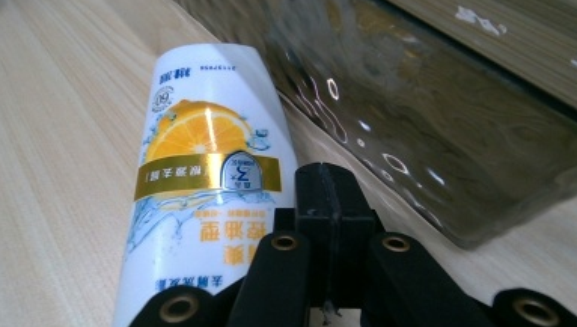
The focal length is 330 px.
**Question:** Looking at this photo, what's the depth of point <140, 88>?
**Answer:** 0.177 m

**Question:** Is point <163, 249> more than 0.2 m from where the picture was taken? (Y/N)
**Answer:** N

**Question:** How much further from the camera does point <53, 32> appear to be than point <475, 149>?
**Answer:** 0.126 m

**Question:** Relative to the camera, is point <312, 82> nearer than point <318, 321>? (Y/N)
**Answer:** N

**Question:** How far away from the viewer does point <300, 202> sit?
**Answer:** 0.081 m

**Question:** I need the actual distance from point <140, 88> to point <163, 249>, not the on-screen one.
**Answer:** 0.111 m

